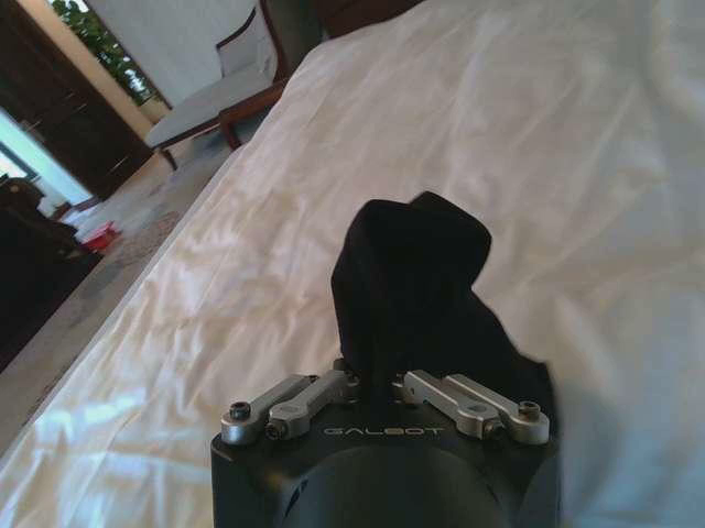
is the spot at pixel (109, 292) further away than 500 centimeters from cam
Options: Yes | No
No

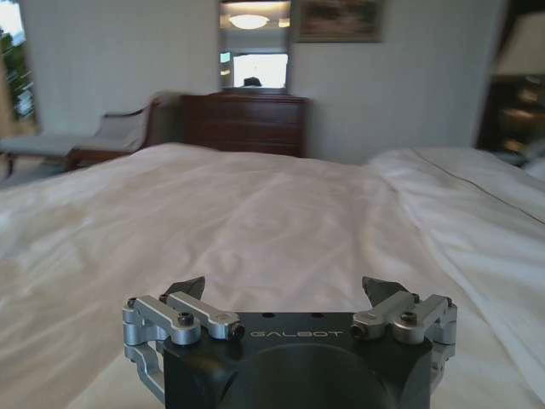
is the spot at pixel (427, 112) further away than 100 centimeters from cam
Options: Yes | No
Yes

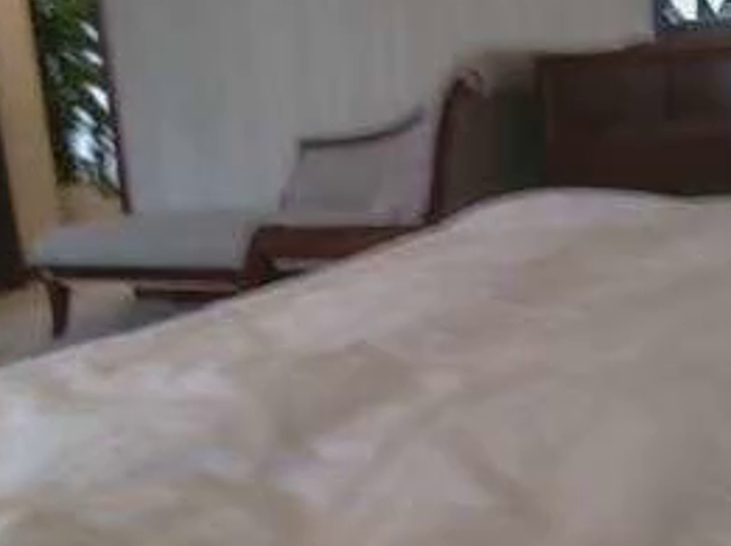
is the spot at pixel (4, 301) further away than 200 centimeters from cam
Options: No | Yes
Yes

